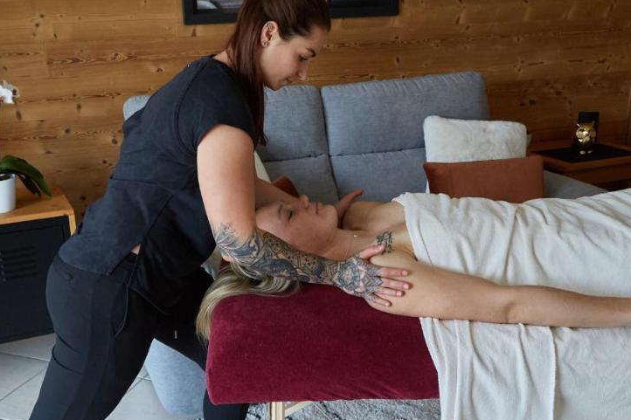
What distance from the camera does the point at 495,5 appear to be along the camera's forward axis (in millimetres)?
3952

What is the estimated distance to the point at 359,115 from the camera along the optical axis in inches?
129

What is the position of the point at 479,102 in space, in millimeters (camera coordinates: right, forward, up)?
(760, 3538, 497)

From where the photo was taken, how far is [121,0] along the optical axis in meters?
3.10

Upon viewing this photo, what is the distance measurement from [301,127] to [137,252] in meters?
1.70

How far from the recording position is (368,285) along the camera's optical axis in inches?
65.1

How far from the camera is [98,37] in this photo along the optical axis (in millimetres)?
3098

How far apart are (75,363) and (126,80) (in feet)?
6.09

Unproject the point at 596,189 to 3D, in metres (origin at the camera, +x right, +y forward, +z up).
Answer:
(1.17, 3.16, 0.09)

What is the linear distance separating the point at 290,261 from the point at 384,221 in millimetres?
574

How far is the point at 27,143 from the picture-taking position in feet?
10.1

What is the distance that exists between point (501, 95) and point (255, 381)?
9.99ft

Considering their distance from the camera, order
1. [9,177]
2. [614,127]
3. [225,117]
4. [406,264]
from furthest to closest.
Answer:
[614,127] > [9,177] > [406,264] > [225,117]

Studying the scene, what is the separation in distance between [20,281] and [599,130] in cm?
342

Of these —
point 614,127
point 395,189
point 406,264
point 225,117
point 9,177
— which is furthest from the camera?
point 614,127

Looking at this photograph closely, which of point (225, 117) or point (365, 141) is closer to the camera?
point (225, 117)

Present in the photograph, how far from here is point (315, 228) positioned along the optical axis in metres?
1.94

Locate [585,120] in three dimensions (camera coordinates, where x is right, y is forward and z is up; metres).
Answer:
(1.42, 4.03, 0.47)

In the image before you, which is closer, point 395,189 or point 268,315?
point 268,315

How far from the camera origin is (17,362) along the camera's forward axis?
2879 millimetres

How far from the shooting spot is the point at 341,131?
10.7ft

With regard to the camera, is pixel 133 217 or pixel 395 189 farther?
pixel 395 189

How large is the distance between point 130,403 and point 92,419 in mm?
990
